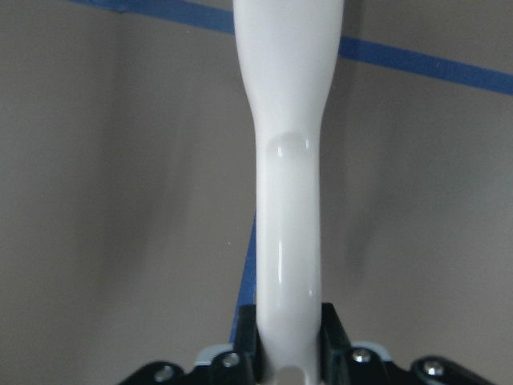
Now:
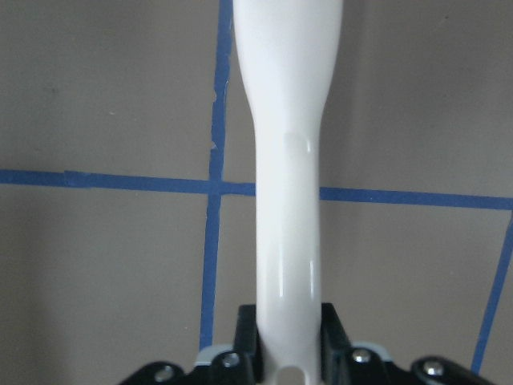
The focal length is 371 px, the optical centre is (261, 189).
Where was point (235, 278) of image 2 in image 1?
hidden
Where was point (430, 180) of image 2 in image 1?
out of view
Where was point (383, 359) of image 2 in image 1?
on the gripper
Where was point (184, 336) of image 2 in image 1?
[225, 255]
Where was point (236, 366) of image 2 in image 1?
on the gripper
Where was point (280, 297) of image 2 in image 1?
moved
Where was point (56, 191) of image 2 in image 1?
[75, 11]
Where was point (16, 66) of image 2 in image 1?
out of view
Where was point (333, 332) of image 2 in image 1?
on the gripper
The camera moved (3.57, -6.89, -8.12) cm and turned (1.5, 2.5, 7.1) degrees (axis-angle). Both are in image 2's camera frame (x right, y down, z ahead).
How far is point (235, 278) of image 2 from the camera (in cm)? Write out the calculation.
Same point in image 1: hidden, so can't triangulate
Depth by eye ≈ 28.4 cm
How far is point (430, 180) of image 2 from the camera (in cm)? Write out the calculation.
Same point in image 1: out of view, so can't triangulate
Depth by eye ≈ 28.4 cm
